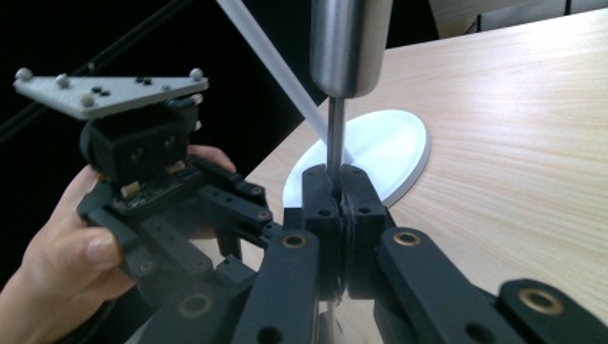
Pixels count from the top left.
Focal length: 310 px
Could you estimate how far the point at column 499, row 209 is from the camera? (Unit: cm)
Approximately 25.2cm.
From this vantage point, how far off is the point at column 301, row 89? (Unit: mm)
Approximately 348mm.
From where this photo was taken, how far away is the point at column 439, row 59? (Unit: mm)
Approximately 489mm.
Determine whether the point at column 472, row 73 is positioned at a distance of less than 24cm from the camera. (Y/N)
N.
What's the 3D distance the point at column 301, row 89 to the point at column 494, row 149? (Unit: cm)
Approximately 20.5cm.
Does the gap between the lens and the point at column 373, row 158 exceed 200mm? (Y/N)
Y.
